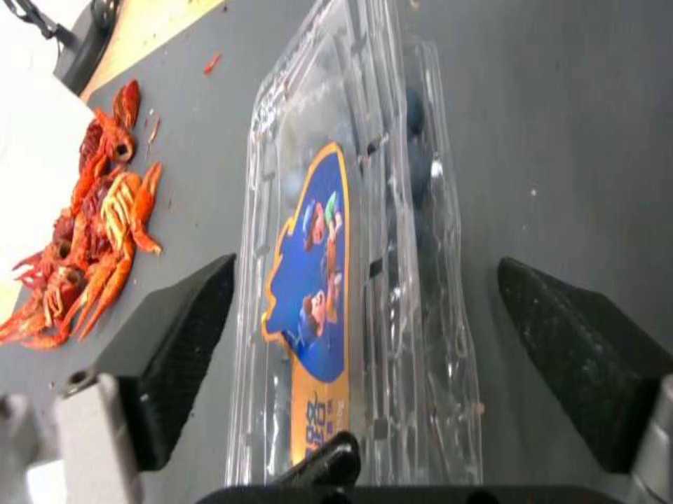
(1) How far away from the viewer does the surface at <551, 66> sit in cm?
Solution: 14.6
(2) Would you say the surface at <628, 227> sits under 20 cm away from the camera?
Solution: yes
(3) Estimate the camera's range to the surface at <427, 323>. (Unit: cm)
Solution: 14.6
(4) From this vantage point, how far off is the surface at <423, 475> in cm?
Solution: 12.9
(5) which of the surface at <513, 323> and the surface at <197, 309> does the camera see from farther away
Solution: surface at <513, 323>
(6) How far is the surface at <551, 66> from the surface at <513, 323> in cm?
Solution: 9.1
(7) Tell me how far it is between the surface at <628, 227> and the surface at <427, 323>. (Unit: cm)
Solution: 7.5
